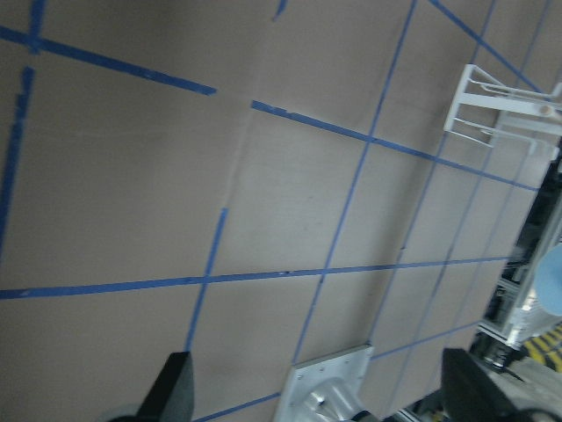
| farther from viewpoint the surface at (198, 35) vs the surface at (396, 360) | surface at (396, 360) |
| farther from viewpoint the surface at (168, 19) vs the surface at (290, 325) | surface at (290, 325) |
| farther from viewpoint the surface at (315, 204) vs the surface at (17, 54) | surface at (315, 204) |
| camera-to-surface at (376, 146) distance (cm) | 69.3 |
| distance from the surface at (315, 204) to the surface at (376, 146) (cm) | 15.5 |
